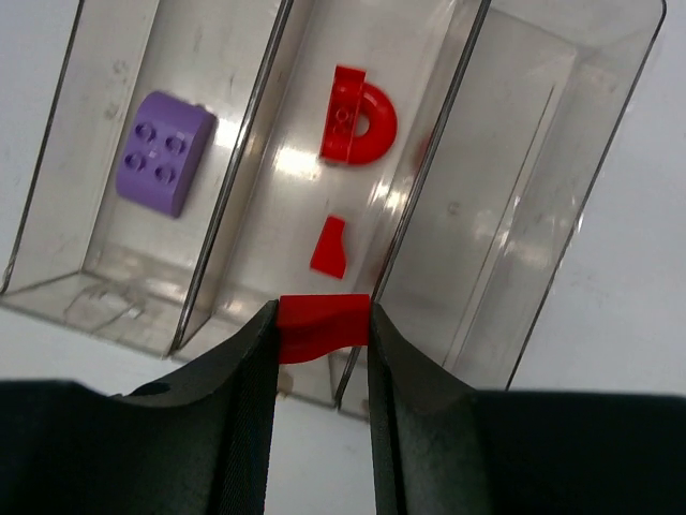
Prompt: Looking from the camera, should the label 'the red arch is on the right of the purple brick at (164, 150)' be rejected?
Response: No

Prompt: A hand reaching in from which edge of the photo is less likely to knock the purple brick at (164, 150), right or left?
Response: Right

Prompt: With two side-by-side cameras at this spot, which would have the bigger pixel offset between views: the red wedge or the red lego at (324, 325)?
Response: The red lego

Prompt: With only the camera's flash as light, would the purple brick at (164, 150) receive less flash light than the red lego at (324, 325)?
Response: Yes

